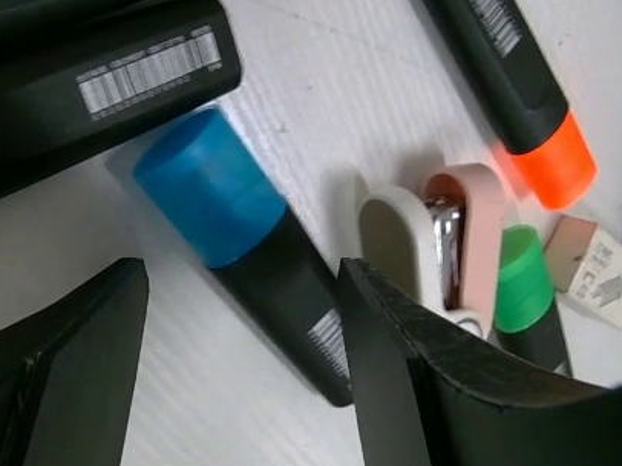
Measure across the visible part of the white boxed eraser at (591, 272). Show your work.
Actual size: about 3.0 cm
Endpoints: (575, 303), (611, 236)
Size in pixels = sqrt((611 - 575)^2 + (303 - 236)^2) = 76 px
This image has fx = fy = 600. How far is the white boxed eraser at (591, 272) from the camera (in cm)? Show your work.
Distance from the camera = focal length * actual size / size in pixels = 600 * 3.0 / 76 = 23.7 cm
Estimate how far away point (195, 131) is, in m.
0.136
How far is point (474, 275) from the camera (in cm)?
18.2
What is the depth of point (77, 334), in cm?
9.6
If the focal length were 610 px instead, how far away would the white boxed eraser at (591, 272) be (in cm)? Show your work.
Distance from the camera = focal length * actual size / size in pixels = 610 * 3.0 / 76 = 24.1 cm
